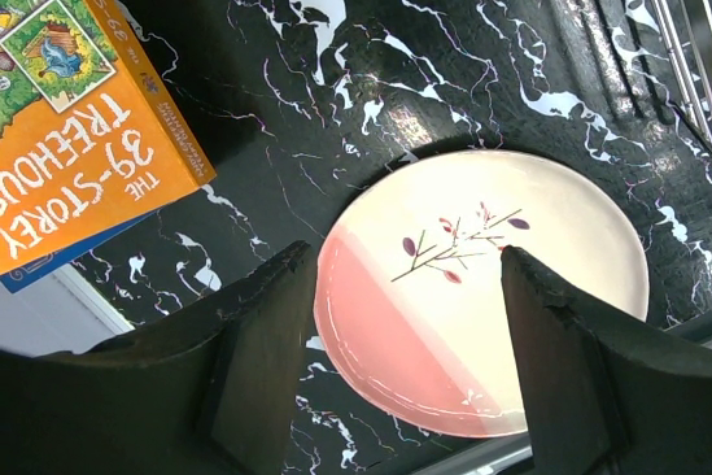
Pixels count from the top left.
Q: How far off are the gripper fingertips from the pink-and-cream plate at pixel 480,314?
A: ~19.2 cm
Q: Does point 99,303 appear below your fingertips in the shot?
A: yes
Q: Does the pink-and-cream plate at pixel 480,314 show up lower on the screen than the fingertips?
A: yes
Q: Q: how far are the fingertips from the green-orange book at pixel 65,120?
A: ~19.2 cm
